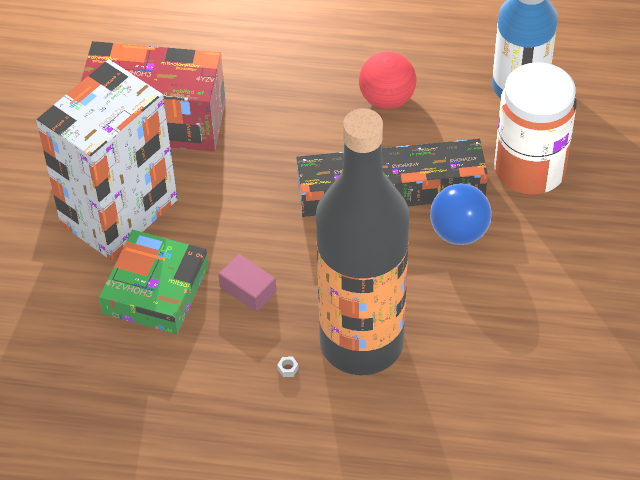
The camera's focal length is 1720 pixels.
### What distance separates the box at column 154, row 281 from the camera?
155 centimetres

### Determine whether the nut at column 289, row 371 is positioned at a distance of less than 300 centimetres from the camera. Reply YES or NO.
YES

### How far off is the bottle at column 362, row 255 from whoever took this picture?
138 centimetres

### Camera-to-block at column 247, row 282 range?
156 centimetres

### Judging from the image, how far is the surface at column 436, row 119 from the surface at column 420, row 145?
8 centimetres

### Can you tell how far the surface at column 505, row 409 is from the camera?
150 centimetres

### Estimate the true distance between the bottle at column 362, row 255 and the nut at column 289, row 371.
18 centimetres

